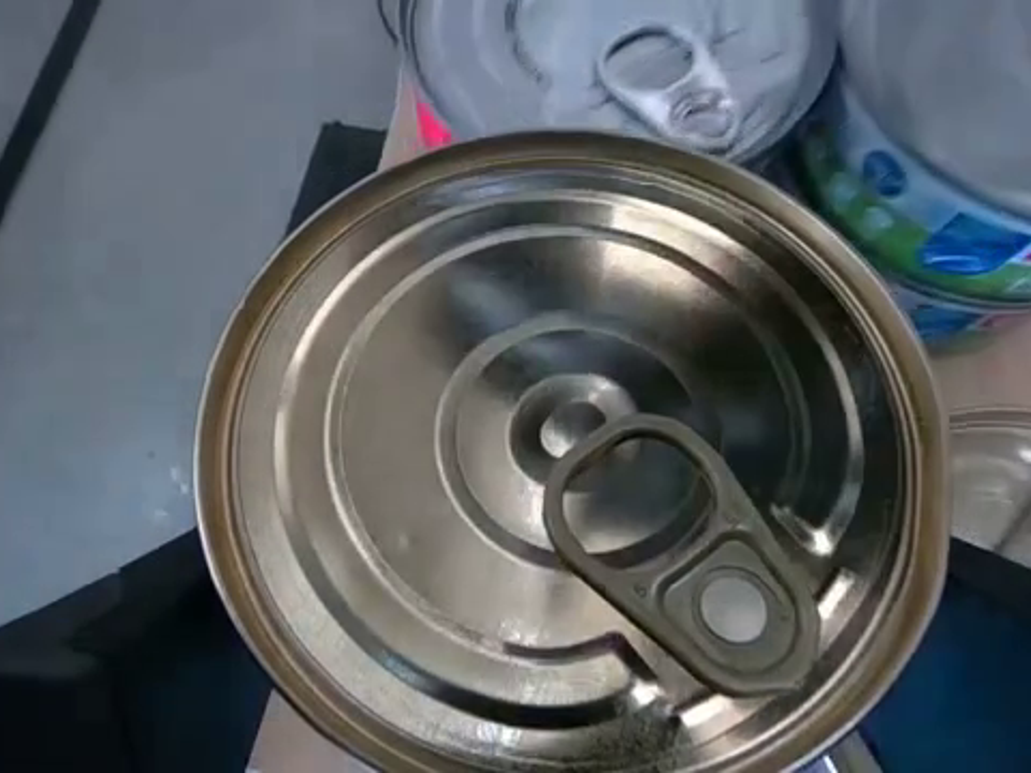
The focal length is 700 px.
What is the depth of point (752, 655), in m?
0.071
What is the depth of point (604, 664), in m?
0.076
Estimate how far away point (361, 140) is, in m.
1.417
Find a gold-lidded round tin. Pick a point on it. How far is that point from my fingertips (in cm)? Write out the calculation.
Where the fingertips would meet: pixel (556, 514), depth ≈ 11.0 cm
Gold-lidded round tin: pixel (555, 290), depth ≈ 9.0 cm
Ahead = object depth - fingertip depth = 9.0 - 11.0 = -2.0 cm
Right of the fingertips ≈ -0.2 cm
Down from the fingertips ≈ -3.2 cm
Total distance = √(ahead² + right² + down²) = √((-2.0)² + (-0.2)² + (-3.2)²) = 3.8 cm
